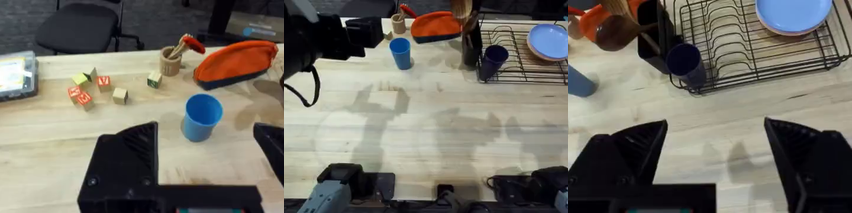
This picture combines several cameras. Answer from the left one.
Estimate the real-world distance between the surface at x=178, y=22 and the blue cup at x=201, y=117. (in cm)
A string stretched from the surface at x=178, y=22 to the blue cup at x=201, y=117 would measure 180.5 cm.
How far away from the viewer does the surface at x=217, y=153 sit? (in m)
The estimated depth of the surface at x=217, y=153 from the camera is 0.481 m.
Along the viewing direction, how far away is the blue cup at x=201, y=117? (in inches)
The distance from the camera to the blue cup at x=201, y=117 is 19.6 in.
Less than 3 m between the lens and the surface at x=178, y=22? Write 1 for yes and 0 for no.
1
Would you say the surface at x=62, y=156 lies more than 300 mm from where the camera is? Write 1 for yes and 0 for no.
1
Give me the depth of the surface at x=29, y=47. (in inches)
Looking through the camera, the surface at x=29, y=47 is about 76.9 in away.
